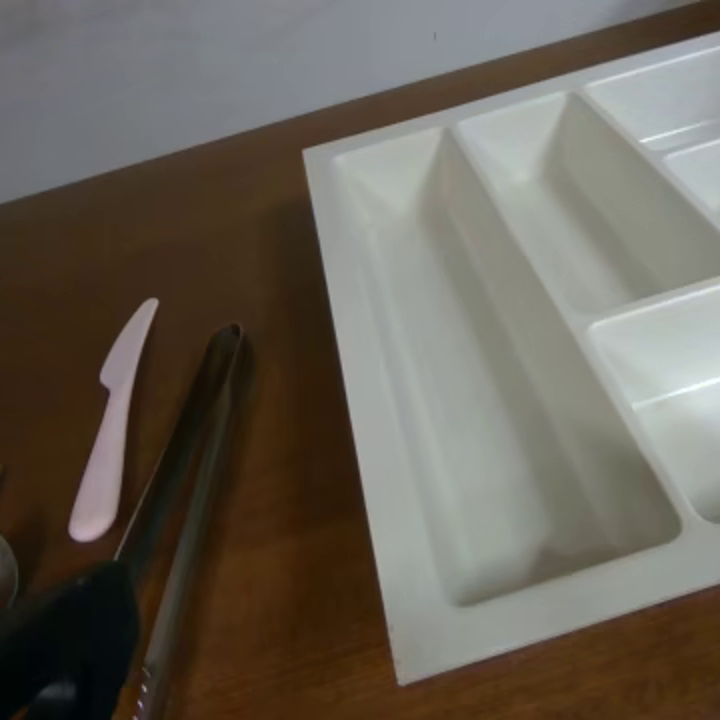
Measured at the fingertips, my distance to the white plastic knife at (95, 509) is 26cm.
